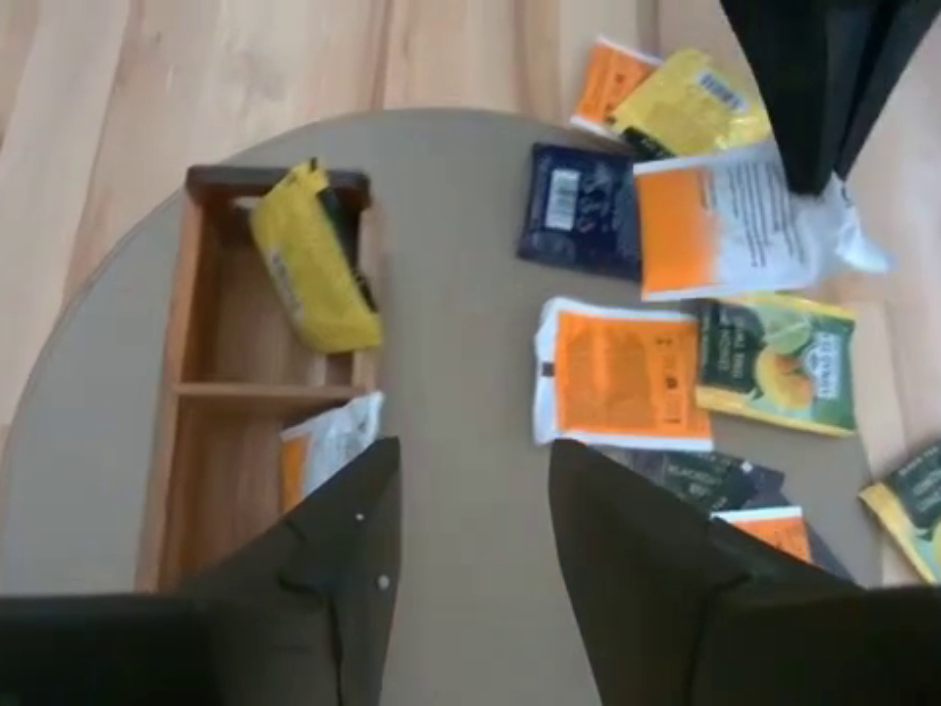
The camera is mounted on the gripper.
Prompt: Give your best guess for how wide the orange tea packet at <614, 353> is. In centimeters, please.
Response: 7.3 cm

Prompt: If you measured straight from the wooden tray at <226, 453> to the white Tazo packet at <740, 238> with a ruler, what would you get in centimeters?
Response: 20.9 cm

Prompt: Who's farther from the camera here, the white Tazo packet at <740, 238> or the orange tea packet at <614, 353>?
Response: the orange tea packet

